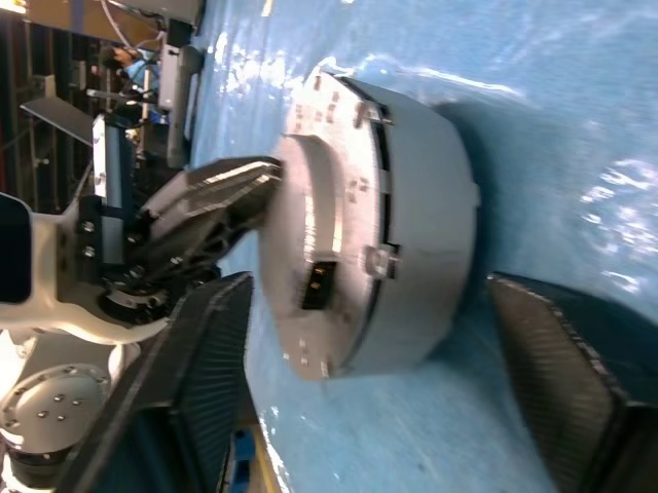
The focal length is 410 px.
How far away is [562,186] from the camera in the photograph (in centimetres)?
8.6

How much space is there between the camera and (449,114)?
0.388 feet

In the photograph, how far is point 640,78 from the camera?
0.073 m

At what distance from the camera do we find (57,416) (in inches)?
9.91

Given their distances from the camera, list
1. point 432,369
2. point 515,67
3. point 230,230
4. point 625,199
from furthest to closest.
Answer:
1. point 230,230
2. point 432,369
3. point 515,67
4. point 625,199

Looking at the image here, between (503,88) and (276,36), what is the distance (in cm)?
21.6

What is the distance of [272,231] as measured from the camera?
0.130m

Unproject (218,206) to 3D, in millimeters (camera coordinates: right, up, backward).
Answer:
(-33, 13, -127)

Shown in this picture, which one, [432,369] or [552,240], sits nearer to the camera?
[552,240]

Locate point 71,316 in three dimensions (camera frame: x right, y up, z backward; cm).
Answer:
(-10.3, -2.8, -16.3)

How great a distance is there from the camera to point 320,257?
0.100 metres

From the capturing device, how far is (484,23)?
107mm

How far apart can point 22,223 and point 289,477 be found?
6.84 inches

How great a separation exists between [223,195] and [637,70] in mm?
105

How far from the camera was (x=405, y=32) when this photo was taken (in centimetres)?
14.1

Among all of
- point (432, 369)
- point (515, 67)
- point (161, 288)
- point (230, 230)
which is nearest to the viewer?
point (515, 67)

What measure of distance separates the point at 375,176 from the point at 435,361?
61 millimetres

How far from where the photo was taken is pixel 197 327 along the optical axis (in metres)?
0.071

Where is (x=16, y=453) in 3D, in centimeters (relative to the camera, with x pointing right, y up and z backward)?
(-18.8, -12.5, -24.6)

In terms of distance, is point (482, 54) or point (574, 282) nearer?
point (574, 282)

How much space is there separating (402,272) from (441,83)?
0.220ft

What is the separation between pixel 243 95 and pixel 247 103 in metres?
0.020

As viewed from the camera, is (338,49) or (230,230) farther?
(338,49)
